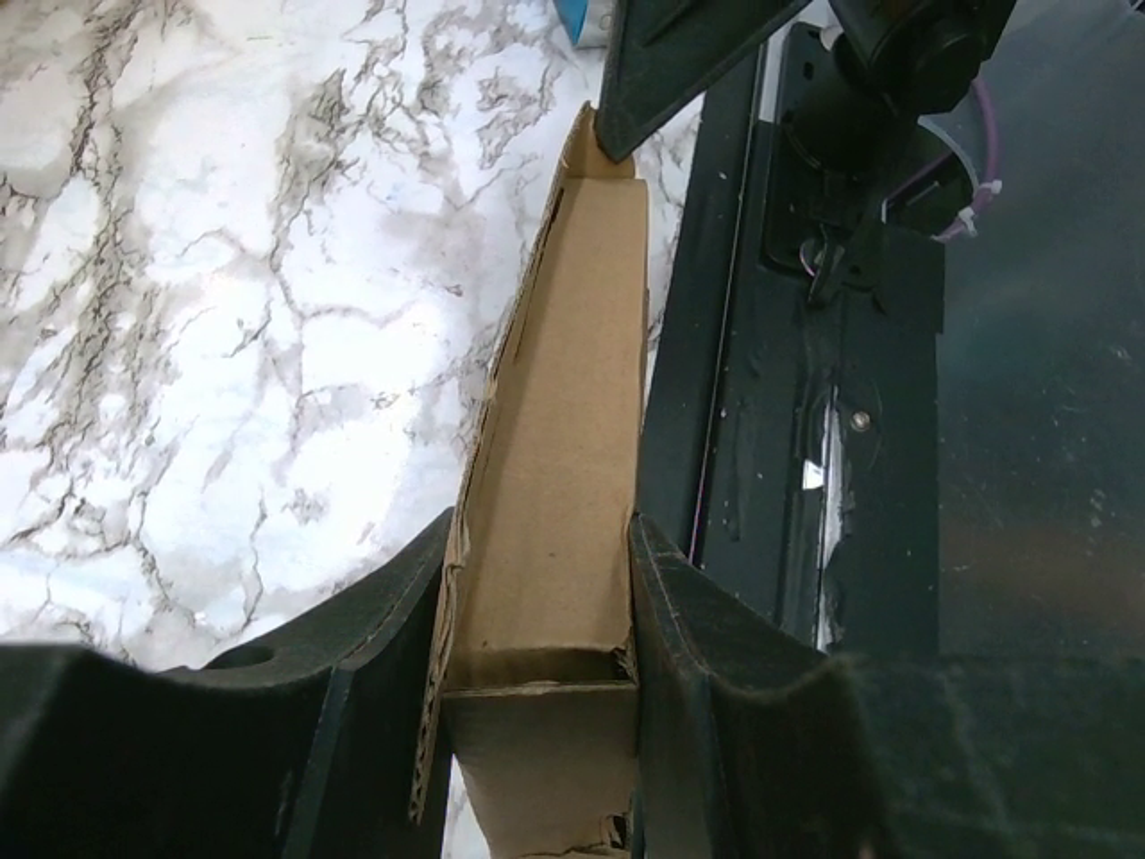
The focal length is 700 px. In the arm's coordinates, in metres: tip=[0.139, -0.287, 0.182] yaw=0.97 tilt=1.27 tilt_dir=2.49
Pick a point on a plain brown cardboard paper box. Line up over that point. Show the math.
Plain brown cardboard paper box: at (534, 609)
Where the gripper would land: (547, 526)
Gap right in the picture ≈ -0.006 m
Gap up in the picture ≈ -0.022 m
Picture right, in the arm's axes = (cos(yaw), sin(yaw)) = (cos(0.97), sin(0.97)) = (0.565, 0.825)
Picture up, in the arm's axes = (-sin(yaw), cos(yaw)) = (-0.825, 0.565)
Move = gap right × picture right + gap up × picture up = -0.006 × (0.565, 0.825) + (-0.022) × (-0.825, 0.565) = (0.015, -0.017) m
Target = tip + move = (0.139, -0.287) + (0.015, -0.017) = (0.154, -0.304) m
Length of the move = √(0.015² + (-0.017)²) = 0.023 m
Lined up before moving (within 0.02 m)? 0.023 ≥ 0.02, so no
